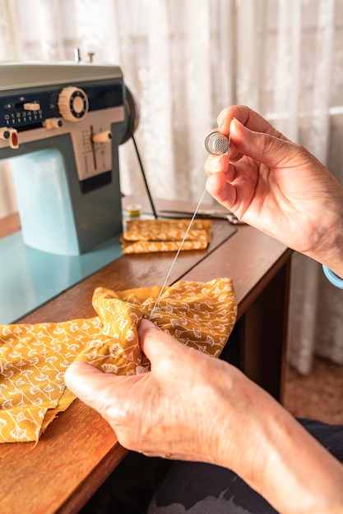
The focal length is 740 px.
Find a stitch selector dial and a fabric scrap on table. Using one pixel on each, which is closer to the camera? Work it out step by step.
Stitch selector dial: pixel (72, 103), depth ≈ 100.5 cm
Fabric scrap on table: pixel (164, 235), depth ≈ 114.0 cm
Comparison: 100.5 < 114.0
Answer: stitch selector dial
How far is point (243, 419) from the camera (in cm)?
70.6
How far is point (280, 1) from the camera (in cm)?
143.4
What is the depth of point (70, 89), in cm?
100.2
